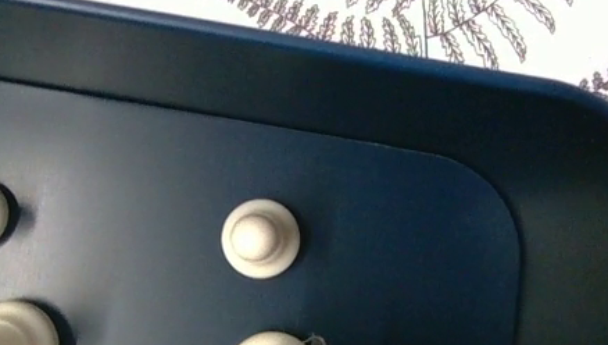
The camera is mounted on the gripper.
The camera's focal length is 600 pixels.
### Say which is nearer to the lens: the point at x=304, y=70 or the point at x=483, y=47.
Going with the point at x=304, y=70.

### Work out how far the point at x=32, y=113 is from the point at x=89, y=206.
Looks like 24 mm.

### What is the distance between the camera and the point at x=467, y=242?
127 mm or so.

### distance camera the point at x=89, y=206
Around 125 mm.

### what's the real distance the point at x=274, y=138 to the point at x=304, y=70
Around 46 mm.

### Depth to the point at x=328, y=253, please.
Roughly 126 mm.

